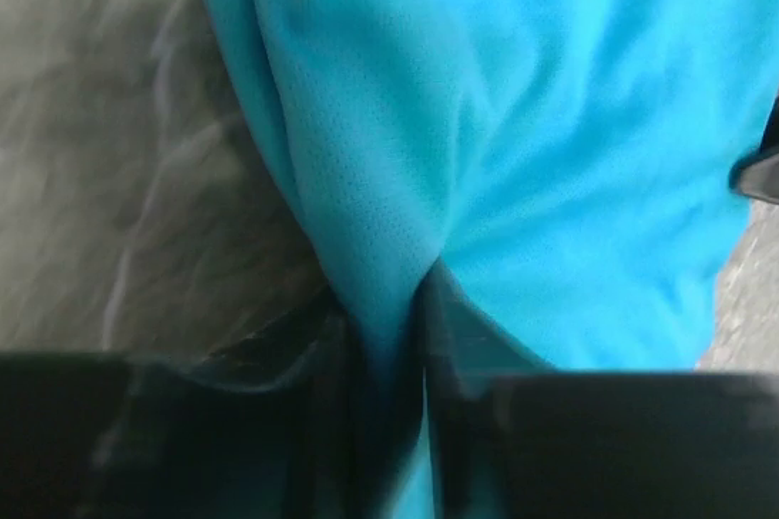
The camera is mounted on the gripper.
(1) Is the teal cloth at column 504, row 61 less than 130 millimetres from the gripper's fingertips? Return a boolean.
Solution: True
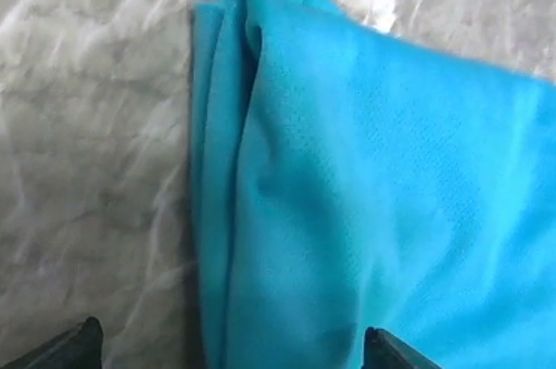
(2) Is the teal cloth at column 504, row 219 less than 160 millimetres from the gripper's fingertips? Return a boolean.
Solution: True
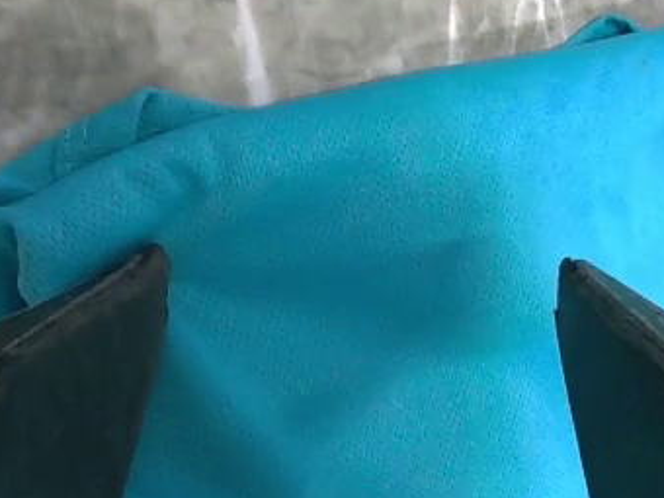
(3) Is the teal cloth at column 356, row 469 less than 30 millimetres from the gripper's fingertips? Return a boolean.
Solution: False
